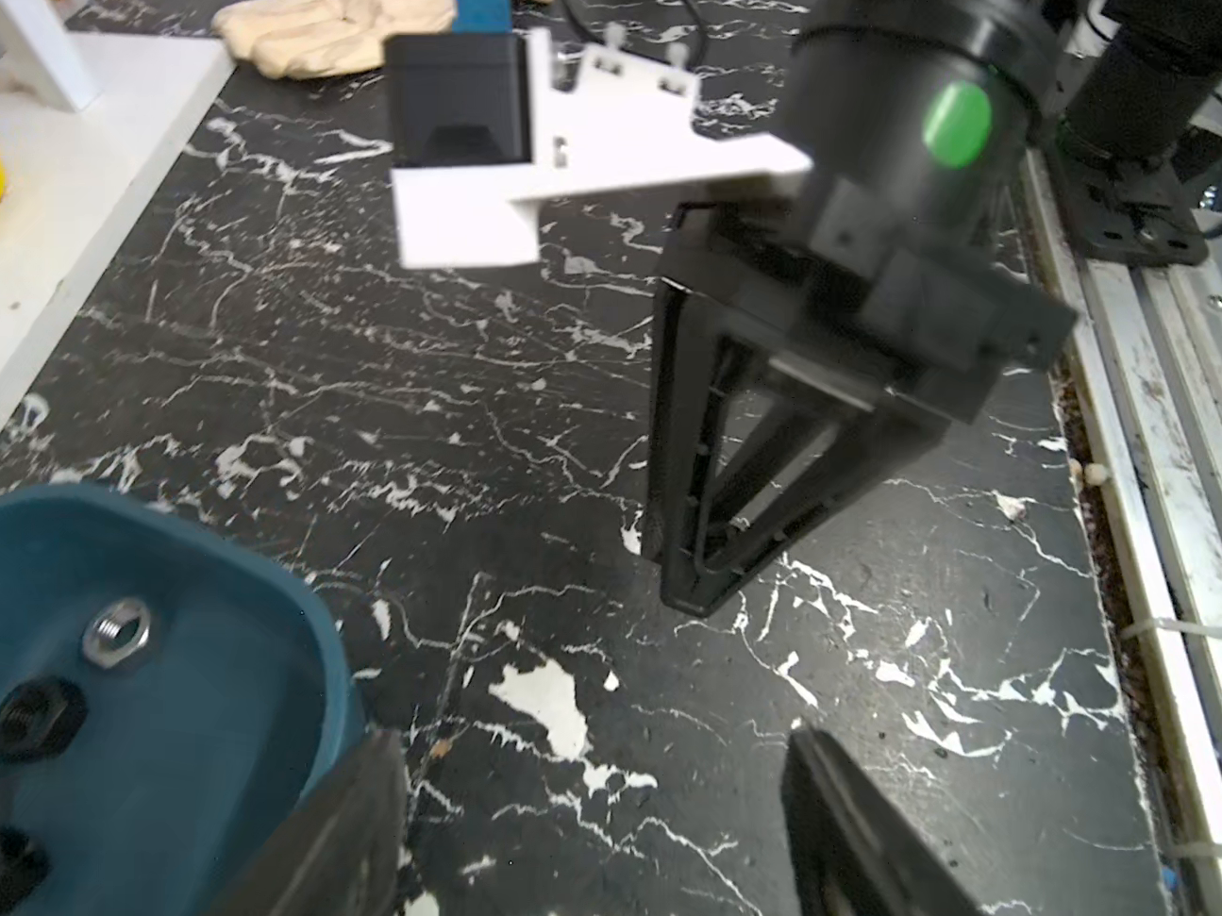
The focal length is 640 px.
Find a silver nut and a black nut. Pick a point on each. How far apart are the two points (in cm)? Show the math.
Silver nut: at (118, 634), depth: about 25.1 cm
Black nut: at (42, 712), depth: about 23.4 cm
Offset in the image plane: about 2.6 cm
Depth offset = 25.1 - 23.4 = 1.7 cm
Distance = sqrt(offset in the image plane^2 + depth offset^2) = sqrt(2.6^2 + 1.7^2) = 3.1 cm
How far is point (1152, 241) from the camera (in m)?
0.362
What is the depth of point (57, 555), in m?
0.237
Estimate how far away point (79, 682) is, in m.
0.241
